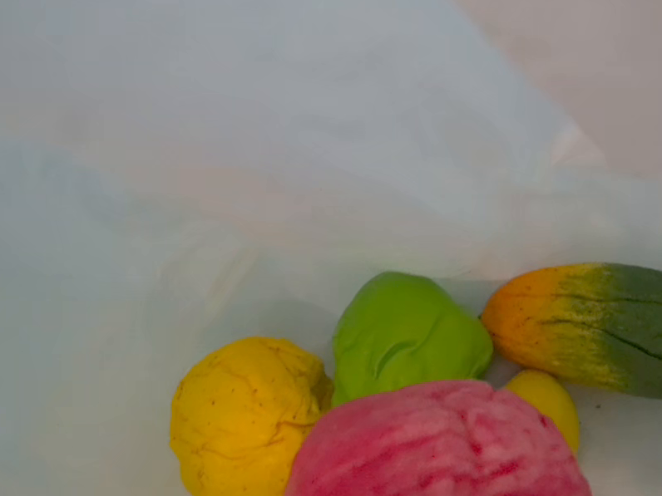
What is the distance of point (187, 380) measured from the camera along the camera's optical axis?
261 millimetres

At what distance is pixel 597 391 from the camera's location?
250 millimetres

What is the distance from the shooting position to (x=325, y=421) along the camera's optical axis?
10.5cm

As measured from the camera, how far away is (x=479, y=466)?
3.44 inches

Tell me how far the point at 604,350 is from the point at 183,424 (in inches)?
7.08

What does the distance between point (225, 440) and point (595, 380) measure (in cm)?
15.8

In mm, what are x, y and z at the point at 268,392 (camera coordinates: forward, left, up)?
(242, 23, -56)

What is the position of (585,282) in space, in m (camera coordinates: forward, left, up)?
(0.236, -0.116, -0.015)

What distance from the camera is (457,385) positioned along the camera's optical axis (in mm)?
104

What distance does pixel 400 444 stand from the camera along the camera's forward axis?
3.57 inches

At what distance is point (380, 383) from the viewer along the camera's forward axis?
23.0 cm

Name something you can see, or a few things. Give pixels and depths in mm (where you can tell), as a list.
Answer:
- small yellow fruit (548, 398)
- orange-green fruit (587, 330): 228 mm
- green fruit (406, 335): 233 mm
- pink fruit (435, 459): 88 mm

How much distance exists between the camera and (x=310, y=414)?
0.810 ft
